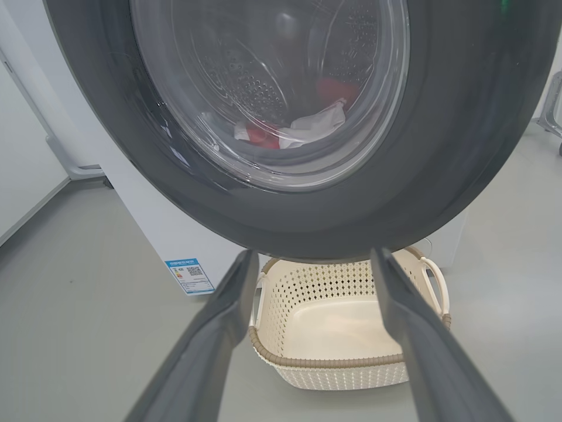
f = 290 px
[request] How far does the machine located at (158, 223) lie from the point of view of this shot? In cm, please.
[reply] 52.6 centimeters
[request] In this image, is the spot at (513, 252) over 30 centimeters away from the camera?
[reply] yep
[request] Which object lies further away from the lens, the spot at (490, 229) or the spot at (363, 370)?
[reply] the spot at (490, 229)
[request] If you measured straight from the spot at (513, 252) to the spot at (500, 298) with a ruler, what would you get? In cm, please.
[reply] 13.5 centimeters
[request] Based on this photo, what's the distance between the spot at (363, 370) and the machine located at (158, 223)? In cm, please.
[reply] 40.6 centimeters
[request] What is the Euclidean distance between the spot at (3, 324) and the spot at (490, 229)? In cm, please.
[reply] 104.3 centimeters
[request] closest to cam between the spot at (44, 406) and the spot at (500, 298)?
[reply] the spot at (44, 406)
